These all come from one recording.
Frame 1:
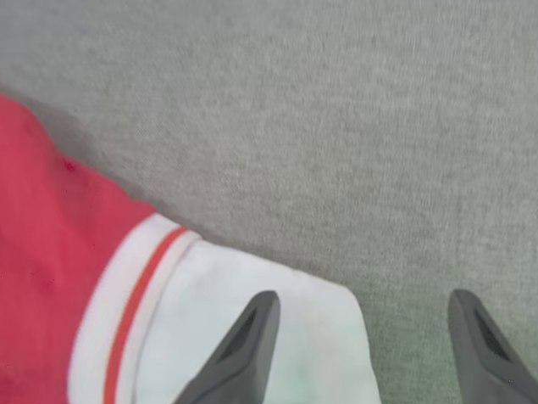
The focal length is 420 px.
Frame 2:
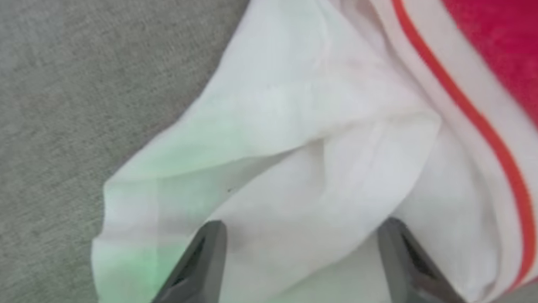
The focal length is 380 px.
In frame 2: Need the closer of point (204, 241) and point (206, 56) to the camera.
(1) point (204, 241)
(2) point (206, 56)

1

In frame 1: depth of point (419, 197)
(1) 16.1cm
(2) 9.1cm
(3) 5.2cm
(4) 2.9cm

1

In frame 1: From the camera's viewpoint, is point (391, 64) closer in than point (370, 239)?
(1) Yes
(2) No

2

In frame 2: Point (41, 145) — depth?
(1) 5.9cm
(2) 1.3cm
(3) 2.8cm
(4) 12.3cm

4

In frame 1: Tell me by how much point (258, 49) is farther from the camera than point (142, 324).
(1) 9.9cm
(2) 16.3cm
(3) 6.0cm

3

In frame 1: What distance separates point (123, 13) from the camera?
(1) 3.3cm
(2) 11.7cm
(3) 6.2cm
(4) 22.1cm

4

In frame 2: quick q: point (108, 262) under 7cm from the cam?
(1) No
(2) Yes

1

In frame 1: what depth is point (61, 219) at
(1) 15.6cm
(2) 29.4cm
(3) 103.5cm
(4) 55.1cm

1

